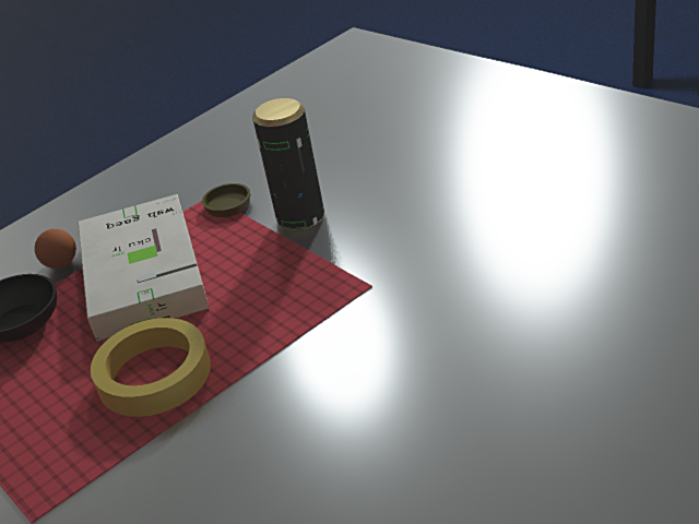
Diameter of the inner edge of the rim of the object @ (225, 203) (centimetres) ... 4.9
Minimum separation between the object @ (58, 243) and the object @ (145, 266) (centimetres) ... 0.7
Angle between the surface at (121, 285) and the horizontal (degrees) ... 0
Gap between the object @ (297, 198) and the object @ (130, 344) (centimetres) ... 18.2
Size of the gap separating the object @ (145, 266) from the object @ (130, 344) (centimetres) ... 2.1
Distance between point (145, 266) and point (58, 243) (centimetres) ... 11.8
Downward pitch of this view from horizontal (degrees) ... 36
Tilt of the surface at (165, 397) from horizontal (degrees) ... 90
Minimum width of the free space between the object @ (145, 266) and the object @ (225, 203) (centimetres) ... 2.3
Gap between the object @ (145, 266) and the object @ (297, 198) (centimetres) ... 9.3
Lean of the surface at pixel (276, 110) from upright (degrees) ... 90
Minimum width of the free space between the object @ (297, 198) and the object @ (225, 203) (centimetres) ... 4.1
